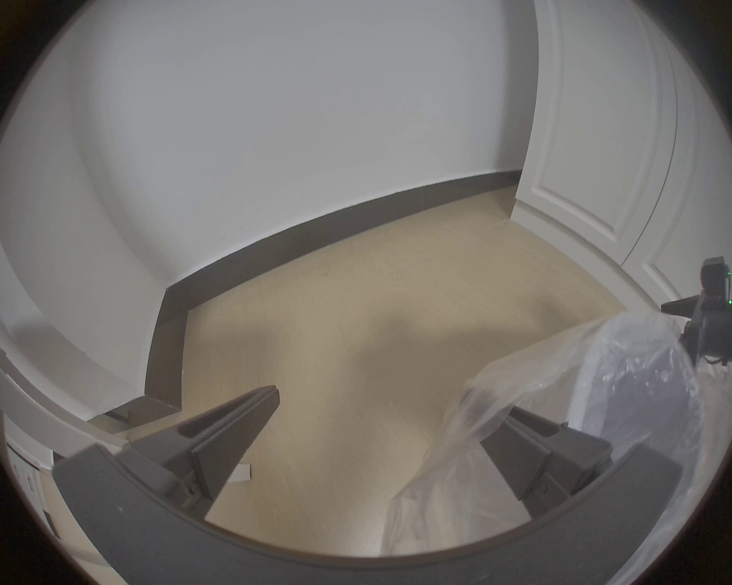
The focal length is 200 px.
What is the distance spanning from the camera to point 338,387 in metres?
0.297

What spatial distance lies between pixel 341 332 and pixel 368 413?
0.504 ft

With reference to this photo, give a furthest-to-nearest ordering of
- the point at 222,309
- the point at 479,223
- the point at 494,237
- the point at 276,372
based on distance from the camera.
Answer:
the point at 479,223 > the point at 494,237 > the point at 222,309 > the point at 276,372

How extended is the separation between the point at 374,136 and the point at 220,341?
0.606 m

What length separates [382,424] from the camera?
0.829ft

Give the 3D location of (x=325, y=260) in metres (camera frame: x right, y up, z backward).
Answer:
(-0.106, 0.087, -0.512)

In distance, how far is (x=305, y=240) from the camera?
0.510 m

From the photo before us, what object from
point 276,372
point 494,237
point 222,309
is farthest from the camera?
point 494,237

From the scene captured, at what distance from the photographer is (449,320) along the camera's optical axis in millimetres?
359

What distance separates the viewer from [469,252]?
0.486 m

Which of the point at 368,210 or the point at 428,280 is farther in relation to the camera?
the point at 368,210

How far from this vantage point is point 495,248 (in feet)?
1.612

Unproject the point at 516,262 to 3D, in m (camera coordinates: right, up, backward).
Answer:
(0.408, 0.081, -0.445)

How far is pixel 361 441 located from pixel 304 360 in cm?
16.6

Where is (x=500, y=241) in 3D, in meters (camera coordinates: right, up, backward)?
(0.408, 0.155, -0.510)

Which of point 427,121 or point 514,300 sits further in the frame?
point 427,121

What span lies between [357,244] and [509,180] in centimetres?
90.1

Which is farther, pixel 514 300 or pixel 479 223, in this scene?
pixel 479 223

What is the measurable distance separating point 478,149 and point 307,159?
2.097 feet

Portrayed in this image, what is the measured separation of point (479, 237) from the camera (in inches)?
20.73

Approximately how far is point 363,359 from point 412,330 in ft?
0.339

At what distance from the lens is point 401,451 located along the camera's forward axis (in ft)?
0.737

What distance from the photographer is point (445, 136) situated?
19.20 inches
